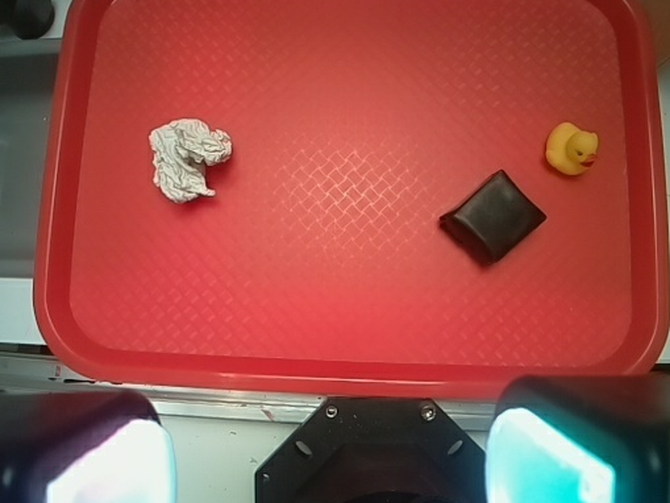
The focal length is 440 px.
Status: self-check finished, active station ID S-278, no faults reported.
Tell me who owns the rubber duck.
I can't tell from the photo who owns the rubber duck.
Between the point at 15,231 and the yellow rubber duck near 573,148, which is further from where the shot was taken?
the point at 15,231
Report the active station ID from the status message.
S-278
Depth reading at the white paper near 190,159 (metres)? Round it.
0.28 m
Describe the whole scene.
A red tray with a textured surface holds a crumpled whitish item on the left, a dark pillow-shaped object right of centre and a small yellow rubber duck at the right. Parts of a black gripper show along the bottom edge.
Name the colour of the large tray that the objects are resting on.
The tray is red.
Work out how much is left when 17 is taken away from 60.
Taking 17 away from 60 leaves 43.
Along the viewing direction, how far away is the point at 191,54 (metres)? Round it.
0.30 m
